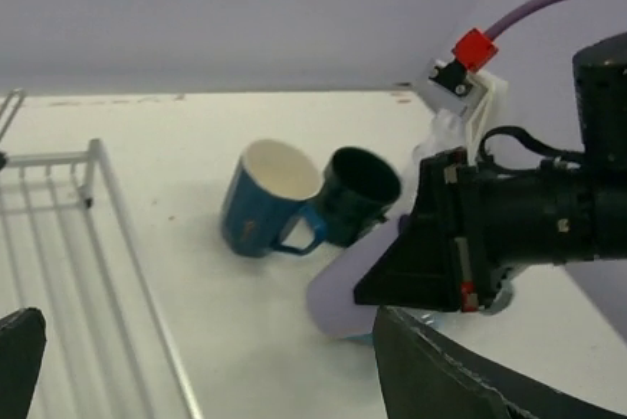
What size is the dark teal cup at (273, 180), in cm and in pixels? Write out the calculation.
Physical size ≈ 11.2 cm
Opposite edges: (273, 140), (273, 251)
Size in the image = 251 − 140 = 111 px
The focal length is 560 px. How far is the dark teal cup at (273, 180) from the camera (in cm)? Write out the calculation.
Depth = focal length × physical size / size in the image = 560 × 11.2 / 111 = 56.5 cm
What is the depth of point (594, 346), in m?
0.695
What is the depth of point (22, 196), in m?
0.563
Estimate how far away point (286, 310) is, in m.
0.578
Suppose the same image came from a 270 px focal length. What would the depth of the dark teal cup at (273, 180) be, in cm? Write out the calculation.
Depth = focal length × physical size / size in the image = 270 × 11.2 / 111 = 27.2 cm
